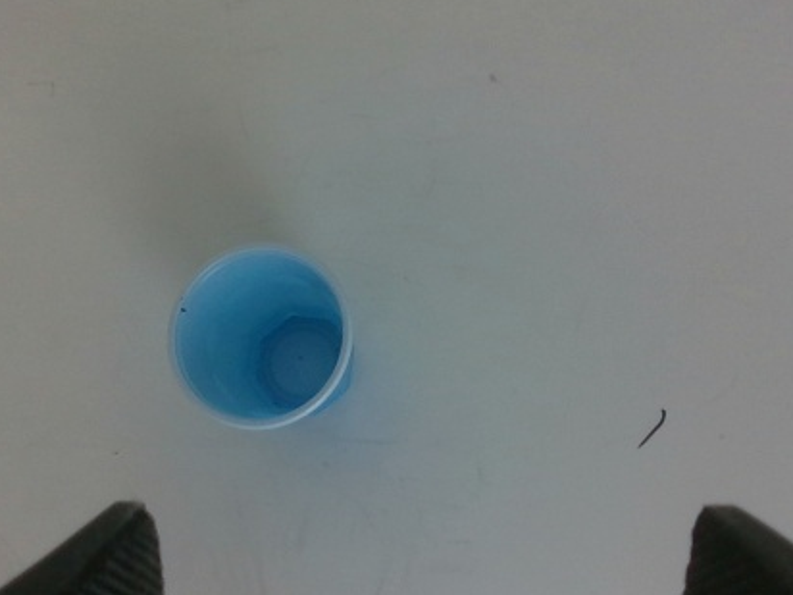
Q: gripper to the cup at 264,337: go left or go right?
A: left
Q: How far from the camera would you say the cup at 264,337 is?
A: 408 mm
